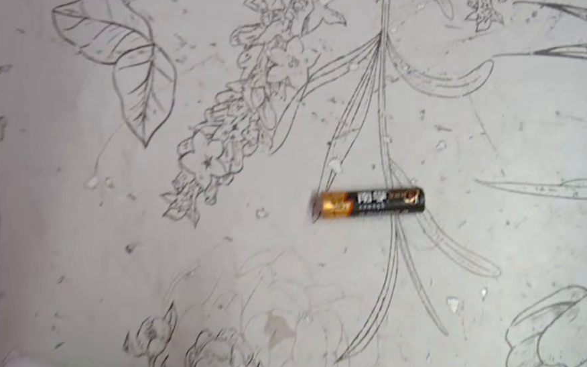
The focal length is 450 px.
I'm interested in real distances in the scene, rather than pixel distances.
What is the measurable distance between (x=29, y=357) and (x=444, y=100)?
0.631 feet

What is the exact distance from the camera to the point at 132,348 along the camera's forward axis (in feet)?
0.612

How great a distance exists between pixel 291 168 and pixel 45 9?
120 millimetres

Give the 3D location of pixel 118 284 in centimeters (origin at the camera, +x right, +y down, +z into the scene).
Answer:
(-7.0, 4.0, 19.1)

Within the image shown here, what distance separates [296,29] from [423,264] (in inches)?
4.33

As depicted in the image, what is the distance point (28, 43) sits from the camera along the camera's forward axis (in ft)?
0.689

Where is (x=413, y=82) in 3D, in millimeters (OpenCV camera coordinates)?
(54, -41, 200)

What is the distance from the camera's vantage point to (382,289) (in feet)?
0.609

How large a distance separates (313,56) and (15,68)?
12.3cm

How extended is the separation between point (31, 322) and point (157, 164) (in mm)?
77

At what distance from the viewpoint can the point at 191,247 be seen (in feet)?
0.631

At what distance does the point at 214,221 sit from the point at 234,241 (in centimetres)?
1.1

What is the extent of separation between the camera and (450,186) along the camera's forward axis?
0.628 ft

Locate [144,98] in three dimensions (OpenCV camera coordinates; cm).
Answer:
(-6.1, -3.1, 20.4)

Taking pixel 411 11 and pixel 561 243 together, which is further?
pixel 411 11

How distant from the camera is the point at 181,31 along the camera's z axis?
0.683ft

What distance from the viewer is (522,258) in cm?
18.5

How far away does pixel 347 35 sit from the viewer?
205 millimetres

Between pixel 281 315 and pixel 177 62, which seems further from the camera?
pixel 177 62

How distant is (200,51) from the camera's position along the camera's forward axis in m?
0.206

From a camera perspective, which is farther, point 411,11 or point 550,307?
point 411,11
